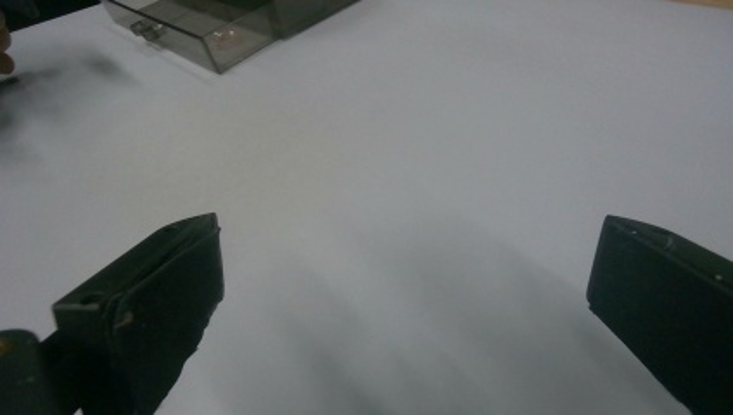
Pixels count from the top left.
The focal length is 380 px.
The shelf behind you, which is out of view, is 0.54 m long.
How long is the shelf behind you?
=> 0.54 m long
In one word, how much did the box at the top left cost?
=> Unknown
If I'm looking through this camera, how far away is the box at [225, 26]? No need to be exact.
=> Approximately 30 cm.
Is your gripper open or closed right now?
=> It's open.
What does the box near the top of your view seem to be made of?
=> It seems to be made of tinted, see-through plastic.
